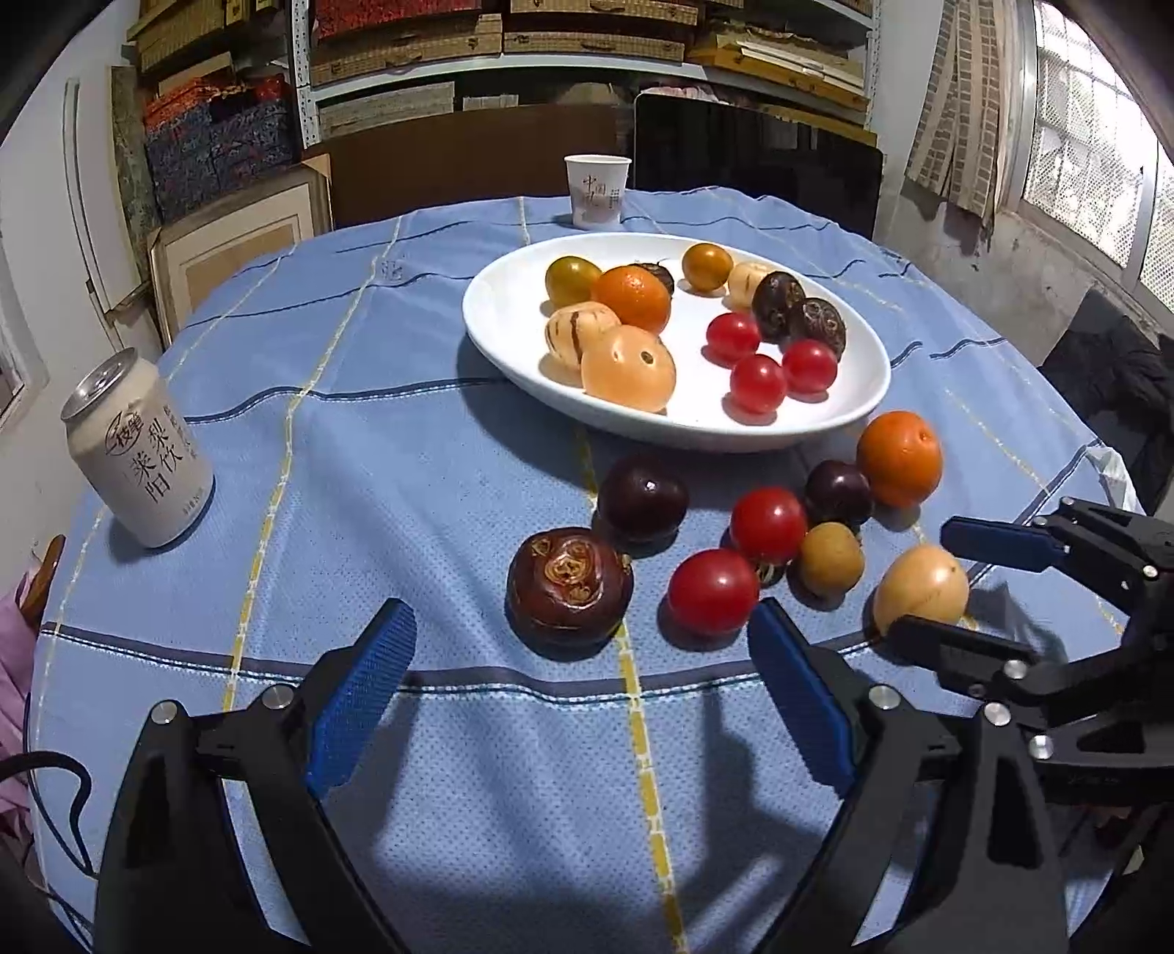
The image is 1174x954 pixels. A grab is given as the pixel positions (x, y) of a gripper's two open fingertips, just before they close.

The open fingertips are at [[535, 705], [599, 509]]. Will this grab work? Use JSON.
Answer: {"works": false, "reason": "blocked"}

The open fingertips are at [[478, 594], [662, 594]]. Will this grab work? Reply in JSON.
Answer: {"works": true}

